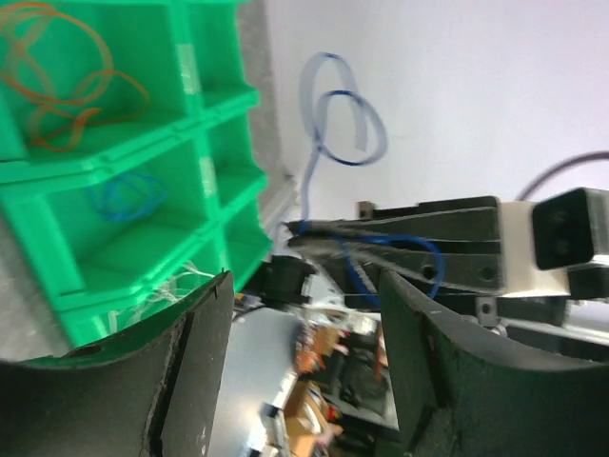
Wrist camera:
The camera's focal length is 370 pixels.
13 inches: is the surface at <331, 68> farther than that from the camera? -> yep
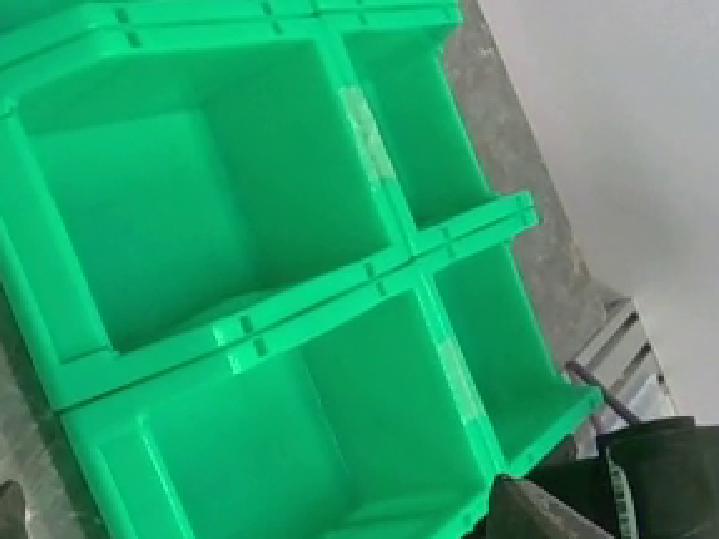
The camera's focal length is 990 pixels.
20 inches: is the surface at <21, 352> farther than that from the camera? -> nope
